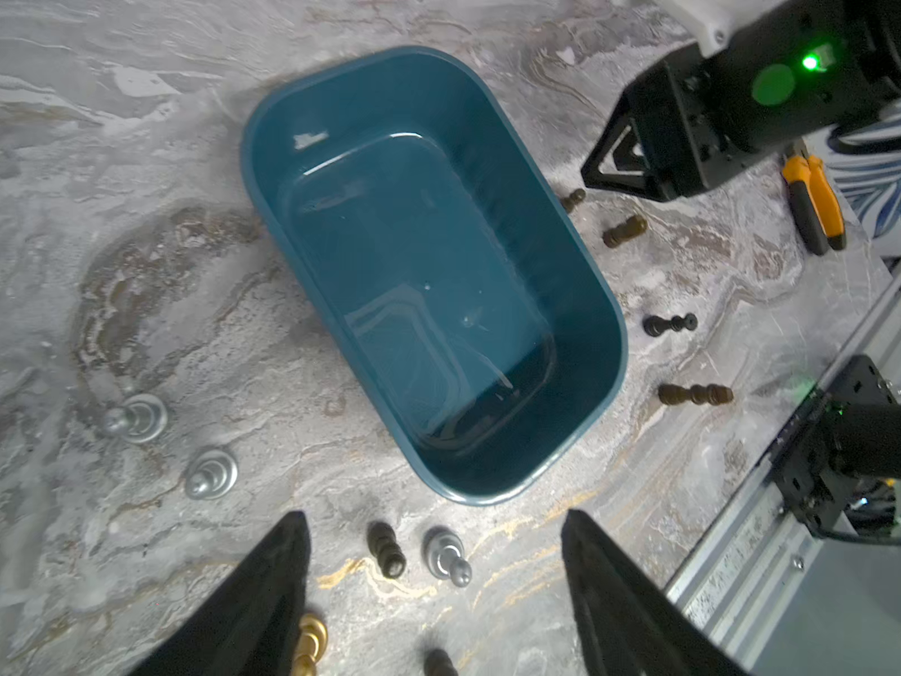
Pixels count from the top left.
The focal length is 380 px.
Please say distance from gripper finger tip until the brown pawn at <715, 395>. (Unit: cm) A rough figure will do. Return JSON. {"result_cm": 28}
